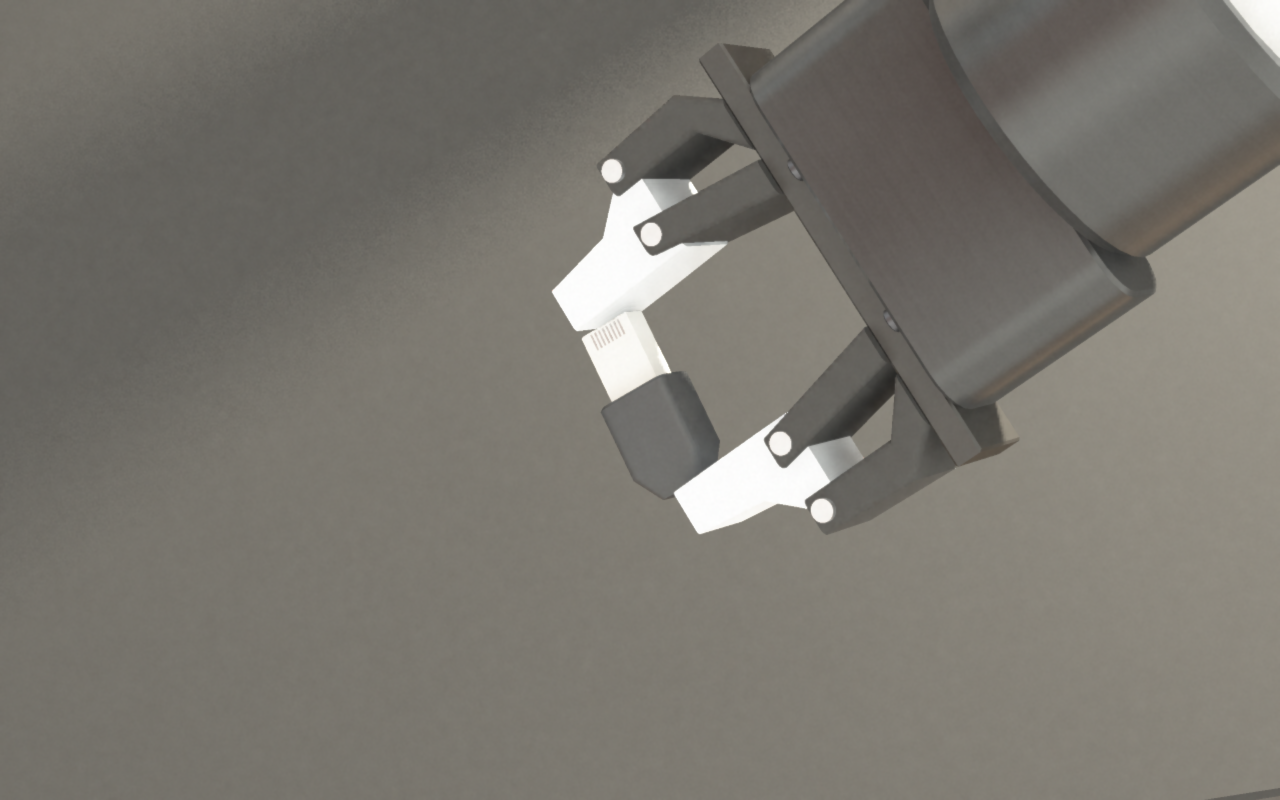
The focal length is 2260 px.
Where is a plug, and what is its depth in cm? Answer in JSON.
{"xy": [651, 407], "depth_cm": 44.9}
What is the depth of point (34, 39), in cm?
67.5
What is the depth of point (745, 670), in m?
0.622
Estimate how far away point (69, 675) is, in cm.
62.1
